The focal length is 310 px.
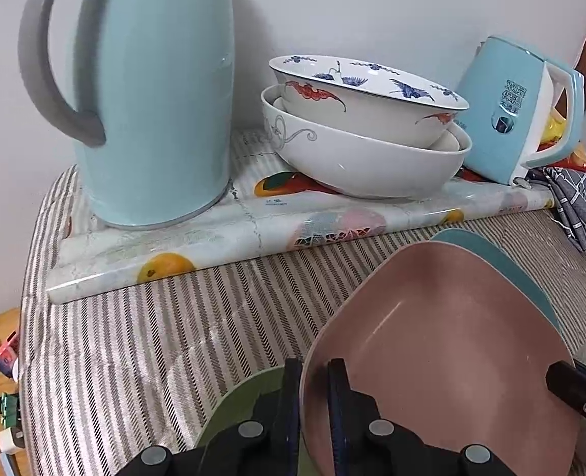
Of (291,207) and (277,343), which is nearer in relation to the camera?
(277,343)

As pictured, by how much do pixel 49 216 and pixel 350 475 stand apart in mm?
295

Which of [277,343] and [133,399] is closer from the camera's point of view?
[133,399]

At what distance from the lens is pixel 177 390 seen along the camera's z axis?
14.7 centimetres

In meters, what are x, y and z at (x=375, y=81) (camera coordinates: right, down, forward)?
(0.090, -0.182, 0.318)

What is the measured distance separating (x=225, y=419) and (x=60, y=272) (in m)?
0.144

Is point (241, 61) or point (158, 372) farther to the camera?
point (241, 61)

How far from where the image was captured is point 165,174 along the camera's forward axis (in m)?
0.196

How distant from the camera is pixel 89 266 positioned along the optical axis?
16.9cm

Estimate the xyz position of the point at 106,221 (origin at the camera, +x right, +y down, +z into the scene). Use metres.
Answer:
(-0.144, -0.018, 0.212)

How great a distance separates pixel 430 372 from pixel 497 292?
0.062 meters

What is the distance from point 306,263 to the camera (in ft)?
0.723

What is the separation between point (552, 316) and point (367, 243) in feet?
0.566

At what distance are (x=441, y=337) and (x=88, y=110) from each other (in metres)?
0.240

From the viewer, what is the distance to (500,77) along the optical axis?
0.293 meters

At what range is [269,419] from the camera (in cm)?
7.9

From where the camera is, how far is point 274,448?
0.067 metres

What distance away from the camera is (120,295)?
0.181m

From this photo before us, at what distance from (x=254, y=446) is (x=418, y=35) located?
1.461 ft

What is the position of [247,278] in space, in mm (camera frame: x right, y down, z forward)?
(-30, 27, 206)

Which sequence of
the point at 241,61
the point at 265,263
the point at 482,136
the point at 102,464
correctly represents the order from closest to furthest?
the point at 102,464
the point at 265,263
the point at 241,61
the point at 482,136

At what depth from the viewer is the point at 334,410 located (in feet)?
0.273

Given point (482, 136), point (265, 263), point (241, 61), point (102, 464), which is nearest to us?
point (102, 464)
